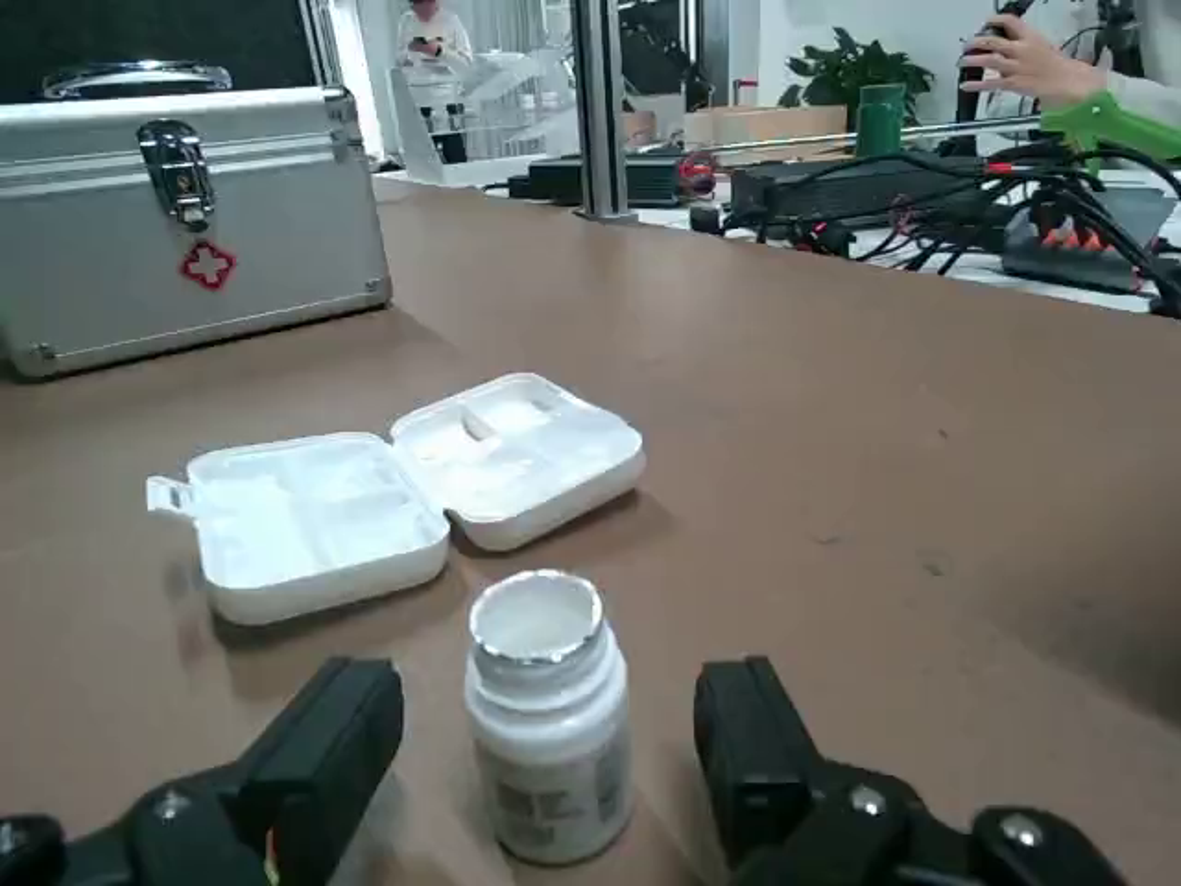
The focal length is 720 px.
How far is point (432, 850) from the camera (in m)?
0.153
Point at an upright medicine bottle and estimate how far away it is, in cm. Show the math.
Location: (537, 757)
Edge pixels: (470, 719), (628, 714)
Span in the image = √((628 - 470)² + (719 - 714)²) = 158 px
Actual span ≈ 3.1 cm
Depth = focal length × actual span / span in the image = 720 × 3.1 / 158 = 14.1 cm
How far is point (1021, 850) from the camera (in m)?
0.084
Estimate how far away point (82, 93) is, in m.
0.444
